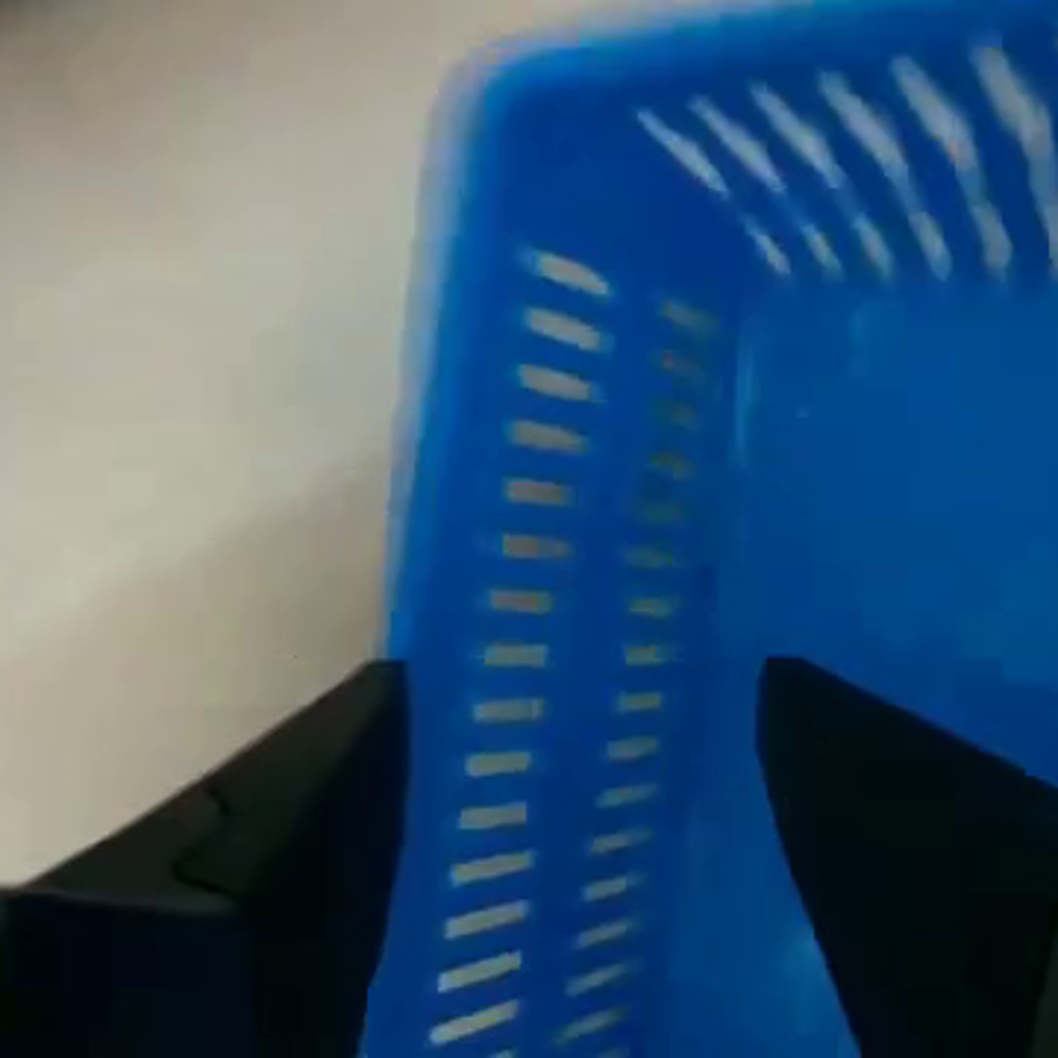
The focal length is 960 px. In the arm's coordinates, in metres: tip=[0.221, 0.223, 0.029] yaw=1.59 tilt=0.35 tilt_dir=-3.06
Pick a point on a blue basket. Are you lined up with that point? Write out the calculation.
Blue basket: pixel (927, 342)
Going straight down, the gripper lands at: (567, 665)
Error right in the picture: about 0.050 m
Error up in the picture: about 0.046 m
Picture right, in the arm's axes = (cos(yaw), sin(yaw)) = (cos(1.59), sin(1.59)) = (-0.019, 1.000)
Picture up, in the arm's axes = (-sin(yaw), cos(yaw)) = (-1.000, -0.019)
Move = error right * picture right + error up * picture up = 0.050 * (-0.019, 1.000) + 0.046 * (-1.000, -0.019) = (-0.047, 0.049) m
Goal = tip + move = (0.221, 0.223) + (-0.047, 0.049) = (0.174, 0.272) m
Distance to move = sqrt((-0.047)^2 + 0.049^2) = 0.068 m
Lined up (within 0.02 m)? 0.068 >= 0.02, so no
